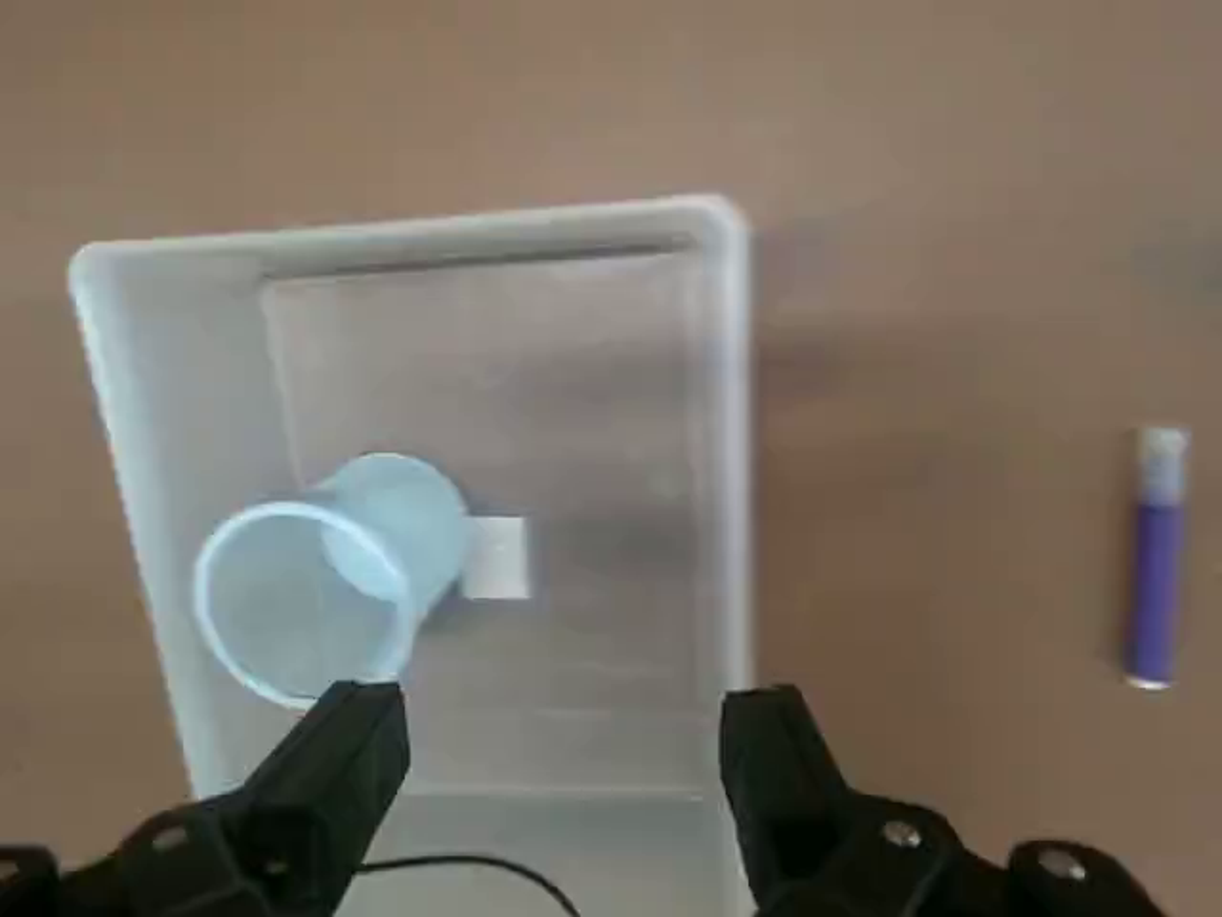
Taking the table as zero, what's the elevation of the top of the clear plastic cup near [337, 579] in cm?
9.7 cm.
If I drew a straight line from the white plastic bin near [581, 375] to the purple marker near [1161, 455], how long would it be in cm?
27.4 cm.
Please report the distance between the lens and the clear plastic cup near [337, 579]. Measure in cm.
39.6 cm.
